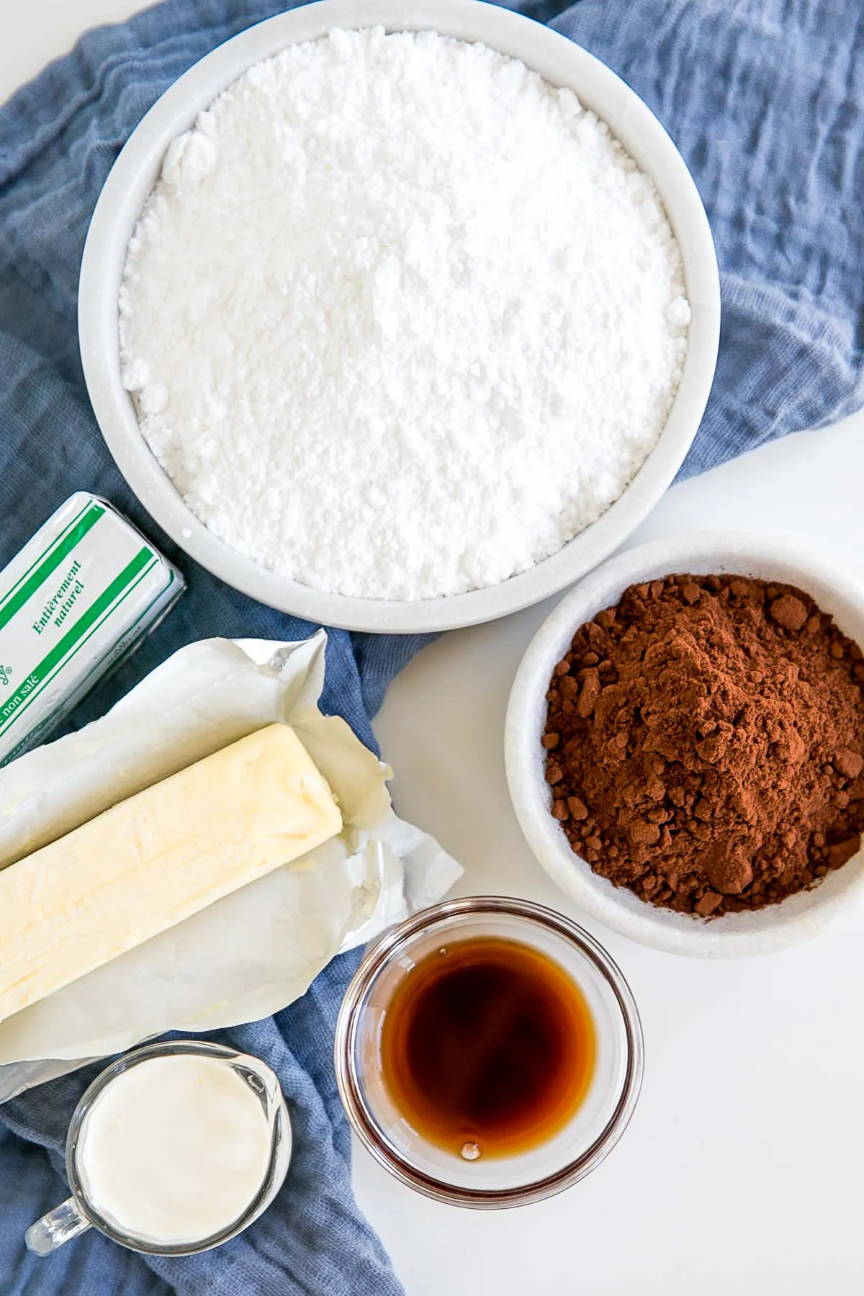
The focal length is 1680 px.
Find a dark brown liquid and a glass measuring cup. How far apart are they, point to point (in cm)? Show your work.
Dark brown liquid: pixel (487, 1046), depth ≈ 49.9 cm
Glass measuring cup: pixel (90, 1213), depth ≈ 48.0 cm
Offset across the image ≈ 12.2 cm
Depth offset = 49.9 − 48.0 = 1.9 cm
Straight-line distance = √(offset across the image² + depth offset²) = √(12.2² + 1.9²) = 12.3 cm
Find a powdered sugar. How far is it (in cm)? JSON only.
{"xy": [400, 314], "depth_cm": 43.9}
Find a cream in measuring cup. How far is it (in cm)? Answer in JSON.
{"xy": [173, 1151], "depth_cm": 49.2}
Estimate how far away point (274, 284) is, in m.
0.446
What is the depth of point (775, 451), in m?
0.519
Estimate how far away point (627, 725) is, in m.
0.469
